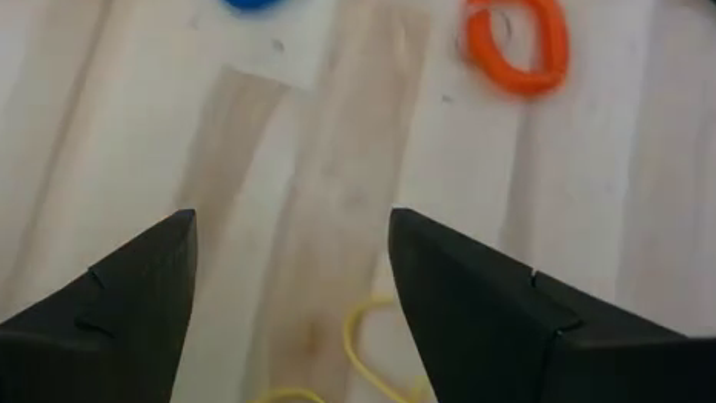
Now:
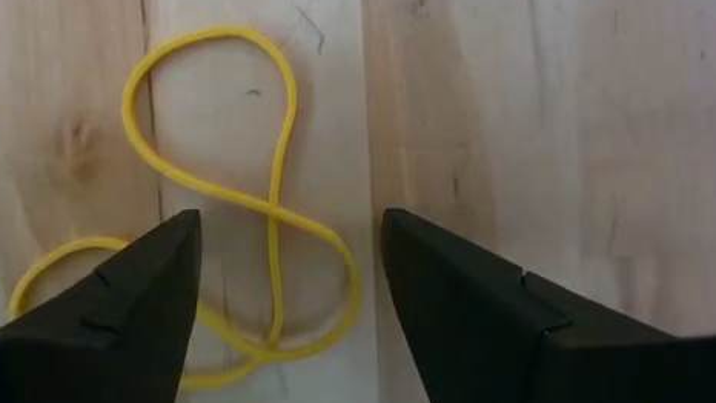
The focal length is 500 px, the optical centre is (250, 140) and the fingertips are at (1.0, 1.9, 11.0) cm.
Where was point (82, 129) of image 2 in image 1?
[316, 325]
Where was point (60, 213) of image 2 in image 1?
[289, 368]
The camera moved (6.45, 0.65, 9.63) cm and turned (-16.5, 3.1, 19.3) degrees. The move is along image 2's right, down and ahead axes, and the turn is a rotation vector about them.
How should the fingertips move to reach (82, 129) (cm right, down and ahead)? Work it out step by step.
Same point in image 1: (316, 325)
Lens distortion: small
With the camera's turn undone = (316, 325) rotated by (16.5, -3.1, -19.3) degrees = (317, 150)
Shift in x = 317 - 82 = 235 px
Pixels from centre = 317 - 250 = 67 px
Depth = (focal length × move right - pixels from centre × move ahead) / shift = (500 × 6.45 - 67 × 9.63) / 235 = (3225 - 645.21) / 235 = 2579.79 / 235 = 11.0 cm
Right of the camera = (x - centre x) × depth / focal length = (82 - 250) × 11.0 / 500 = -3.7 cm
Down from the camera = (y - centre y) × depth / focal length = (129 - 140) × 11.0 / 500 = -0.2 cm
Offset = (right, down, depth) - fingertips = (-3.7, -0.2, 11.0) - (1.0, 1.9, 11.0) = (-4.7, -2.1, 0.0) cm
Between the fingers? no
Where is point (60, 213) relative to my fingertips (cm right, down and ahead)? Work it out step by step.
Same point in image 1: (289, 368)
Lens distortion: small
With the camera's turn undone = (289, 368) rotated by (16.5, -3.1, -19.3) degrees = (304, 193)
Shift in x = 304 - 60 = 244 px
Pixels from centre = 304 - 250 = 54 px
Depth = (focal length × move right - pixels from centre × move ahead) / shift = (500 × 6.45 - 54 × 9.63) / 244 = (3225 - 520.02) / 244 = 2704.98 / 244 = 11.1 cm
Right of the camera = (x - centre x) × depth / focal length = (60 - 250) × 11.1 / 500 = -4.2 cm
Down from the camera = (y - centre y) × depth / focal length = (213 - 140) × 11.1 / 500 = 1.6 cm
Offset = (right, down, depth) - fingertips = (-4.2, 1.6, 11.1) - (1.0, 1.9, 11.0) = (-5.2, -0.3, 0.1) cm
Between the fingers? no
